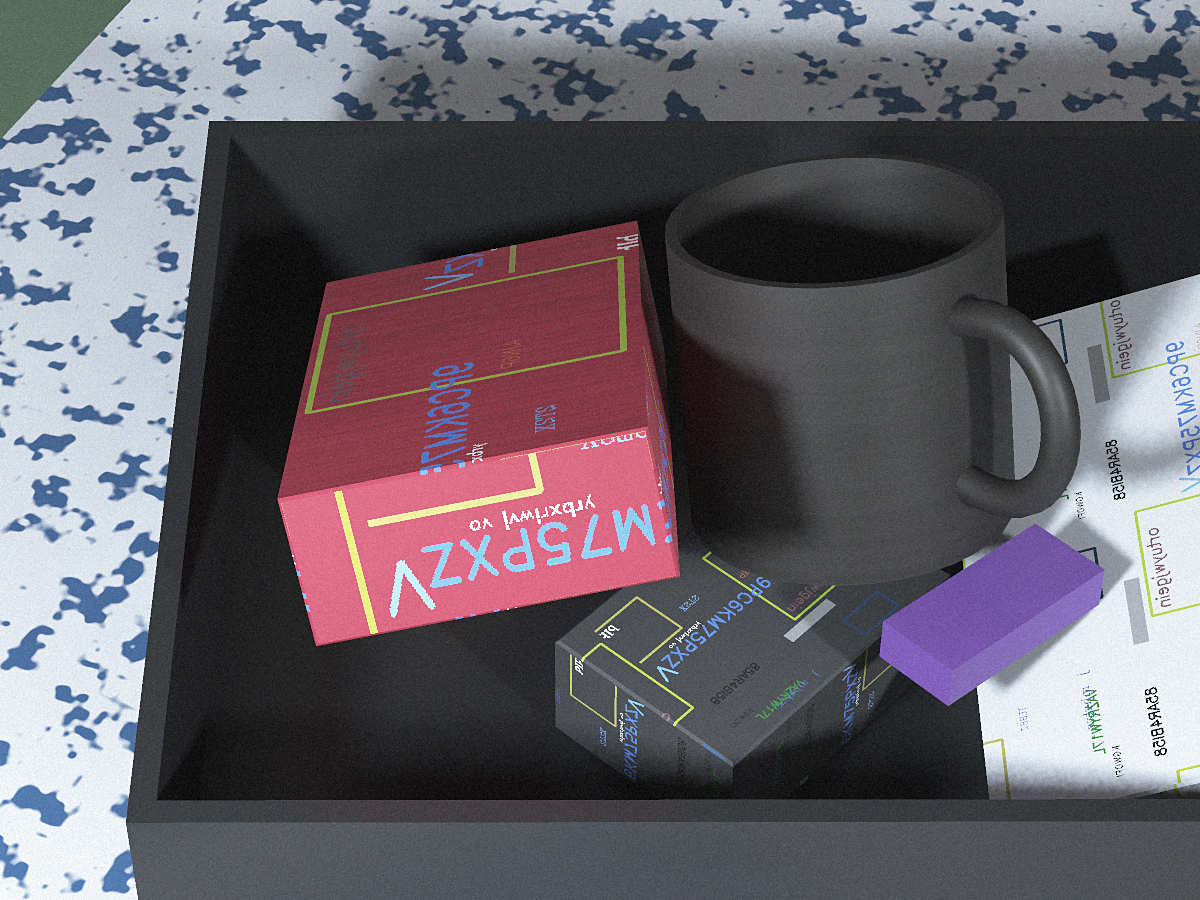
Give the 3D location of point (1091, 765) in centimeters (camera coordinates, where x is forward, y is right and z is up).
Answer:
(83.4, 12.5, -8.0)

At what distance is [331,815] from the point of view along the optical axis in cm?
78.7

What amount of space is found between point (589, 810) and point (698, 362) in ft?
0.42

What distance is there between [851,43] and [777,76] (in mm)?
31

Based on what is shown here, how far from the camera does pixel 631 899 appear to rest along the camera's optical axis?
808mm

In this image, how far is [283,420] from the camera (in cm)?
98.0

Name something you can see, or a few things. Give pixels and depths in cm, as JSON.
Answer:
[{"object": "block", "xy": [991, 613], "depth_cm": 84.6}]

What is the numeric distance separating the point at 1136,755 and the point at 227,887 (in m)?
0.23

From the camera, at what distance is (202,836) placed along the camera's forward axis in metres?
0.79

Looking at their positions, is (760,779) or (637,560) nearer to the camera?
(637,560)

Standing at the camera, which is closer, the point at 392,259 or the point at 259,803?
the point at 259,803

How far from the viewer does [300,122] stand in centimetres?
96.5

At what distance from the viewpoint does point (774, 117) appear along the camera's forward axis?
108.4 centimetres

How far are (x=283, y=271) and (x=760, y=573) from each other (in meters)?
0.22

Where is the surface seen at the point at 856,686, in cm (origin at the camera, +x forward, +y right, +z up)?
(87.9, 6.9, -6.4)

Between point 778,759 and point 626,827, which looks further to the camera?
point 778,759

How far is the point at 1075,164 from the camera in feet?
3.19

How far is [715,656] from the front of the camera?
868 mm
